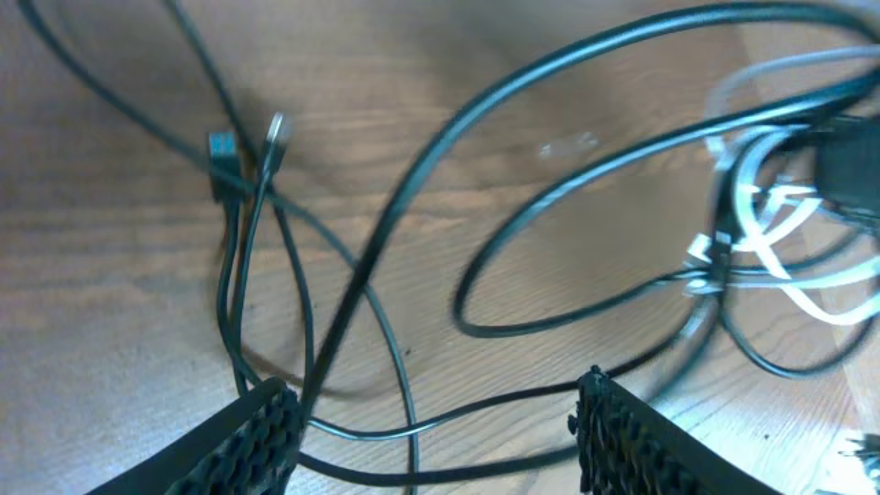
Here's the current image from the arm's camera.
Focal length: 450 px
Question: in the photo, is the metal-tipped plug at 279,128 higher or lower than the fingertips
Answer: Higher

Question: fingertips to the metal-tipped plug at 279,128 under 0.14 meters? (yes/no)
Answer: No

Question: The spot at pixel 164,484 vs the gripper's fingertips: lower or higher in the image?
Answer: Lower

